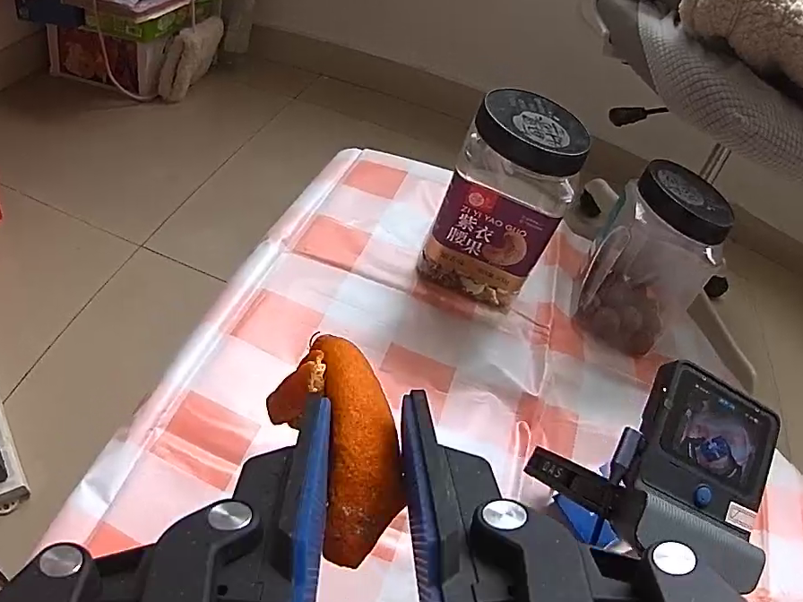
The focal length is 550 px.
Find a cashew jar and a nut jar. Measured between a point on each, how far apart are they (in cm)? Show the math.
Cashew jar: at (504, 203), depth ≈ 41.3 cm
Nut jar: at (651, 262), depth ≈ 41.7 cm
Offset across the image ≈ 13.9 cm
Depth offset = 41.7 - 41.3 = 0.4 cm
Total distance = √(offset across the image² + depth offset²) = √(13.9² + 0.4²) = 13.9 cm
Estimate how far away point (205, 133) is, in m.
1.078
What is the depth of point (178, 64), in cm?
108.1
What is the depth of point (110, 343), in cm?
68.6
